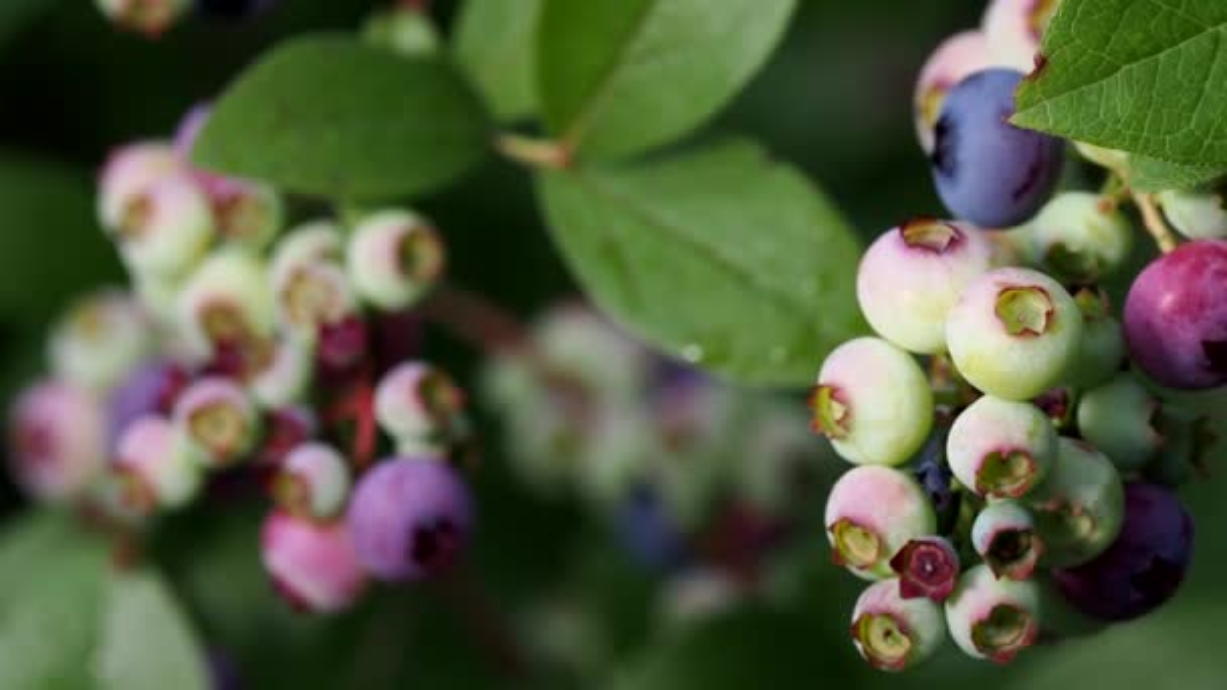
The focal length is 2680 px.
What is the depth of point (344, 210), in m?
0.259
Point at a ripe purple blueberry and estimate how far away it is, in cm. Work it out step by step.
Pixel: (991, 154)
Endpoints: (971, 75), (1012, 224)
Span in the image = √((1012 - 971)² + (224 - 75)²) = 155 px
Actual span ≈ 1.3 cm
Depth = focal length · actual span / span in the image = 2680 · 1.3 / 155 = 22.5 cm
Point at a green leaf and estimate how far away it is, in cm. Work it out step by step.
Pixel: (713, 259)
Endpoints: (539, 186), (862, 327)
Span in the image = √((862 - 539)² + (327 - 186)²) = 352 px
Actual span ≈ 3.3 cm
Depth = focal length · actual span / span in the image = 2680 · 3.3 / 352 = 25.1 cm
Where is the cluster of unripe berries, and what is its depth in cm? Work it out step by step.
Pixel: (257, 380)
Endpoints: (99, 214), (467, 537)
Span in the image = √((467 - 99)² + (537 - 214)²) = 490 px
Actual span ≈ 4.7 cm
Depth = focal length · actual span / span in the image = 2680 · 4.7 / 490 = 25.7 cm
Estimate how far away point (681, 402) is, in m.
0.332
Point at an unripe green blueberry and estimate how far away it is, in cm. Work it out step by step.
Pixel: (919, 279)
Endpoints: (878, 331), (963, 224)
Span in the image = √((963 - 878)² + (331 - 224)²) = 137 px
Actual span ≈ 1.1 cm
Depth = focal length · actual span / span in the image = 2680 · 1.1 / 137 = 21.5 cm
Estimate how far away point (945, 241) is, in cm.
21.2
